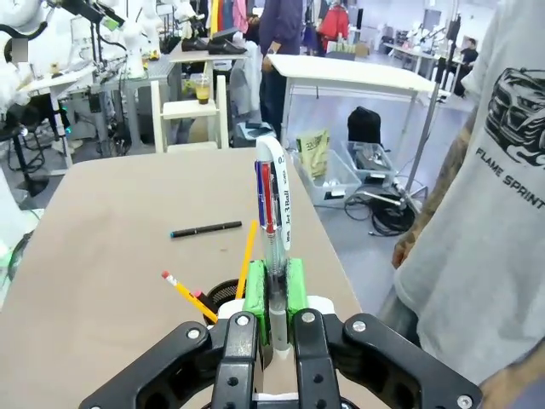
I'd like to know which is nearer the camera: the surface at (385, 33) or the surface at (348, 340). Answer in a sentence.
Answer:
The surface at (348, 340) is closer to the camera.
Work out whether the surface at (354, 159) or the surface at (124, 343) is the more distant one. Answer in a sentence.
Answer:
It's the surface at (354, 159).
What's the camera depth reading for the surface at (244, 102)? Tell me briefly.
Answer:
Estimated at 305 cm.
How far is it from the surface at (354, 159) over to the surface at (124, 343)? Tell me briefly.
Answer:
About 237 cm.
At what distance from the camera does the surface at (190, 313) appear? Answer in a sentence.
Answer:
It's roughly 41 cm from the lens.
